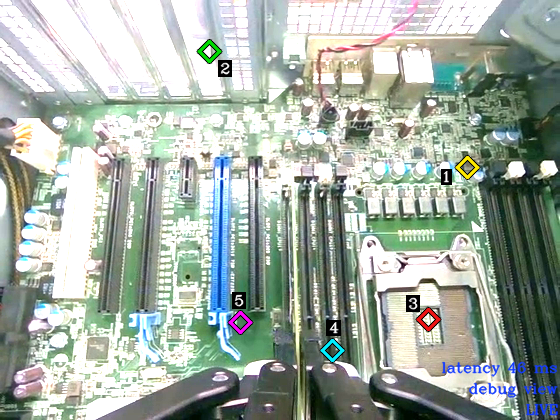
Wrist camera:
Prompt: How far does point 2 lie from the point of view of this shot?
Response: 18.3 centimeters from the camera.

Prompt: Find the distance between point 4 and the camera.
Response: Close to 18.8 centimeters.

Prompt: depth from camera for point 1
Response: It's roughly 21.9 centimeters from the lens.

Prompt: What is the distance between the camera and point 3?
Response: Estimated at 19.2 centimeters.

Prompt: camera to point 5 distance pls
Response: 19.2 centimeters, roughly.

